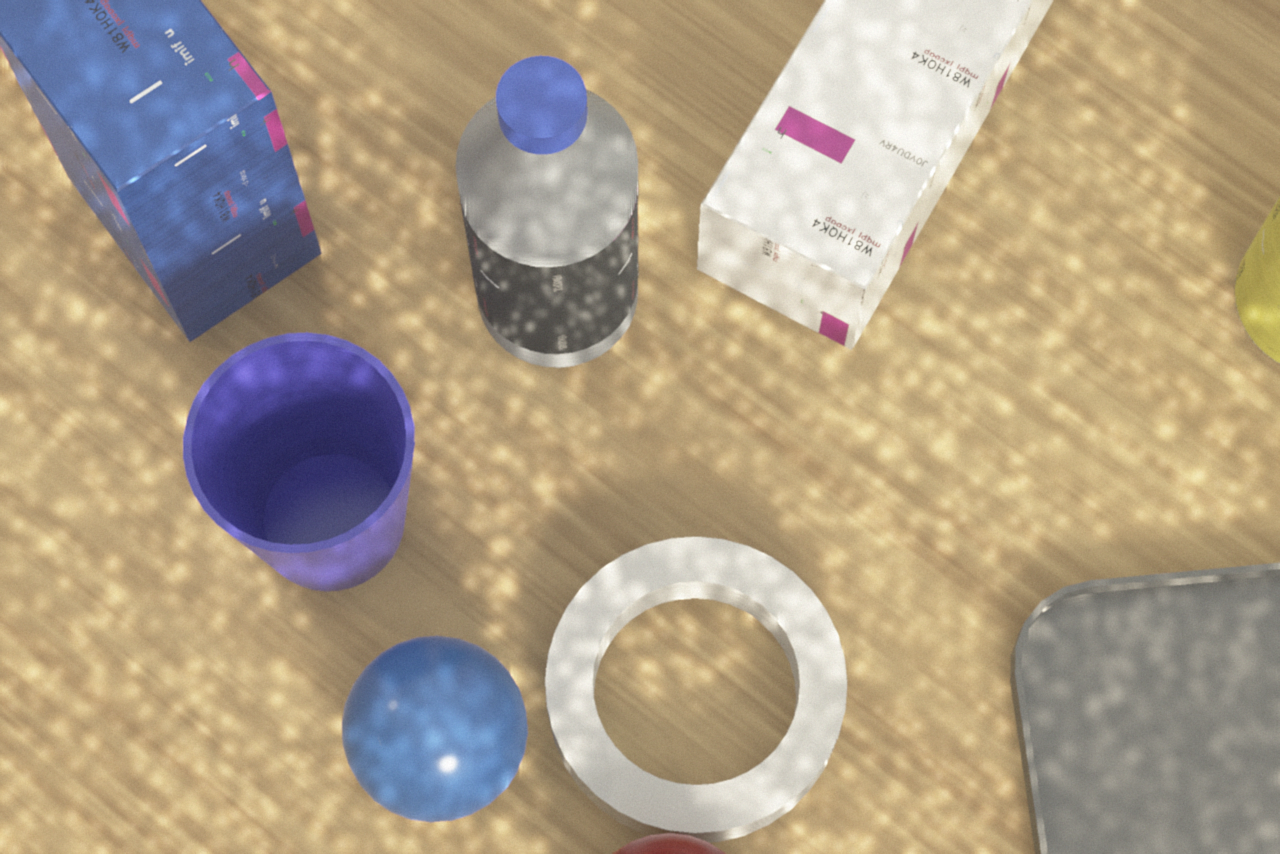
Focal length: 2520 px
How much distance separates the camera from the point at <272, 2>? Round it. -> 104 centimetres
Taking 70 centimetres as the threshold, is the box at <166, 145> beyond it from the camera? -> yep
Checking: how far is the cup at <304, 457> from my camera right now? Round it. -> 97 centimetres
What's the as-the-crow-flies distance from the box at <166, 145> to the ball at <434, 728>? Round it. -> 22 centimetres
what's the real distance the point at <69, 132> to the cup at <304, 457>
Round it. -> 16 centimetres
